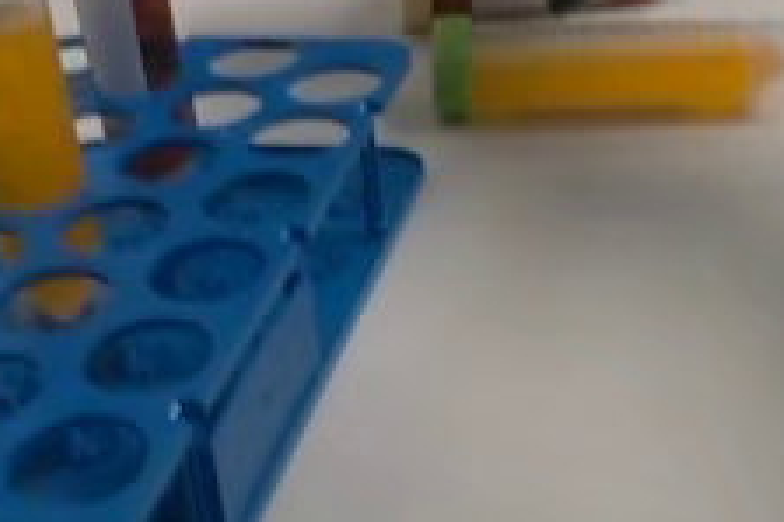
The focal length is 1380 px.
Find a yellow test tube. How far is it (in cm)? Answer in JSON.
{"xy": [624, 68], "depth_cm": 44.5}
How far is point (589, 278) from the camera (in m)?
0.372
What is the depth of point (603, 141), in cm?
43.6
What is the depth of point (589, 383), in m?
0.332
